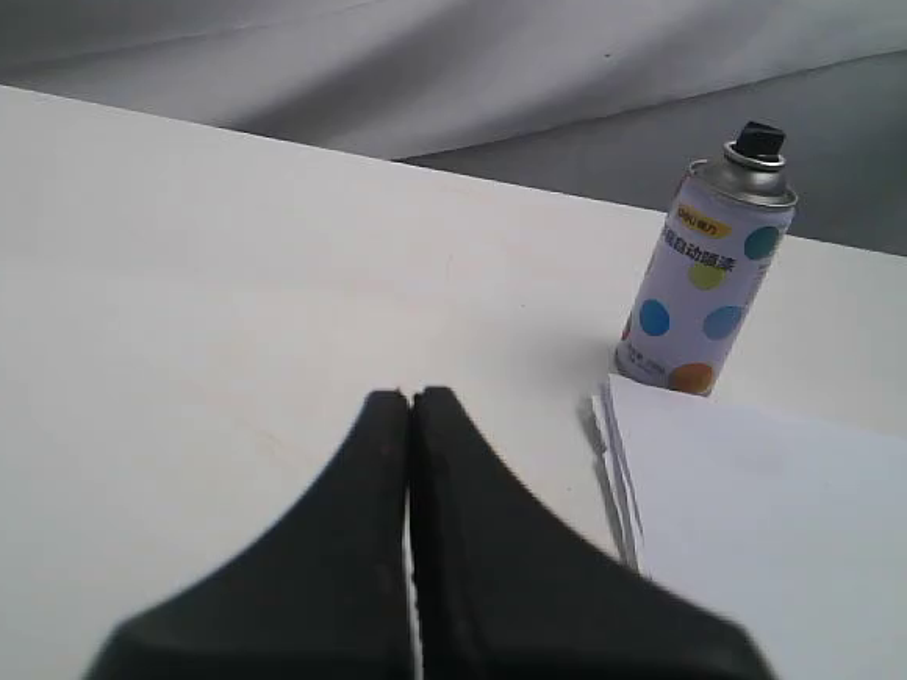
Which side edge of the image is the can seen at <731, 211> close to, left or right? Right.
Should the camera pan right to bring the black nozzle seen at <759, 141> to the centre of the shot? Yes.
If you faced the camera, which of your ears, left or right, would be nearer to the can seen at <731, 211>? Left.
